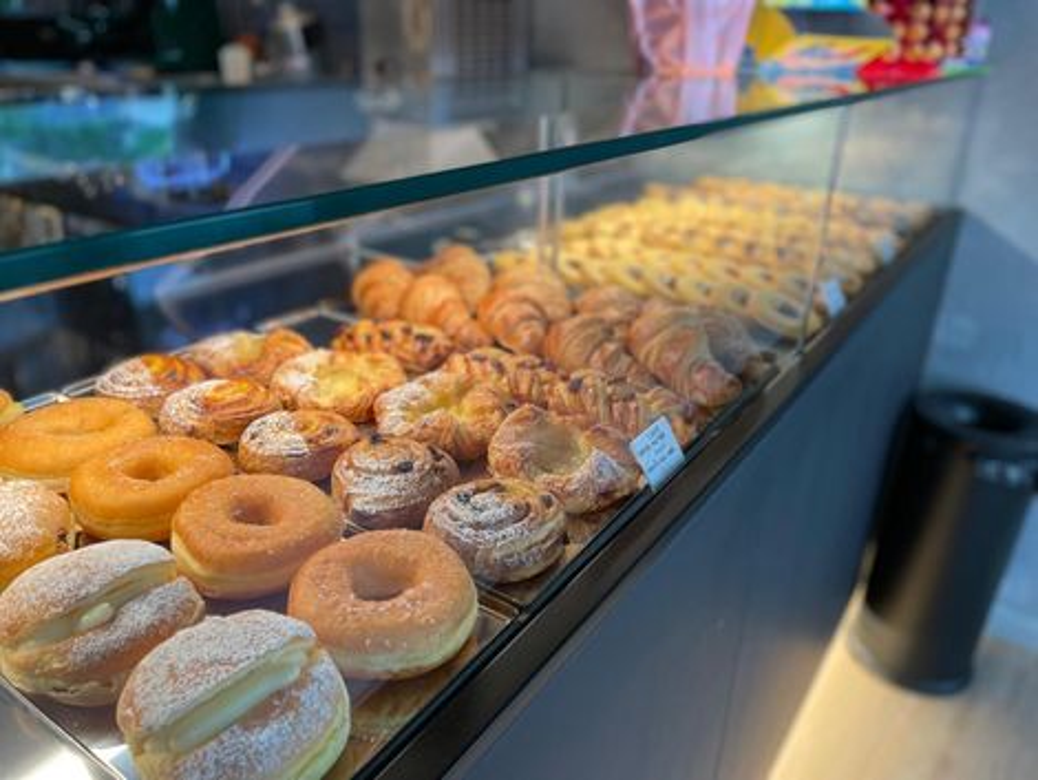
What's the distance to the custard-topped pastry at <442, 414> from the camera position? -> 37.1 in
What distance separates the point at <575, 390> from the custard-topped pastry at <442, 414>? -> 4.0 in
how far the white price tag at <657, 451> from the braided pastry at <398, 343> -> 9.6 in
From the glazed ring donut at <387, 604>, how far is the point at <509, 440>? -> 7.4 in
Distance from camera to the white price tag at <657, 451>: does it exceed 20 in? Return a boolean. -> true
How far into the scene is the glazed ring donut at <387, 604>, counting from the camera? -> 30.1 in
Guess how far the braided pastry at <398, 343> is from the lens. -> 42.2 in
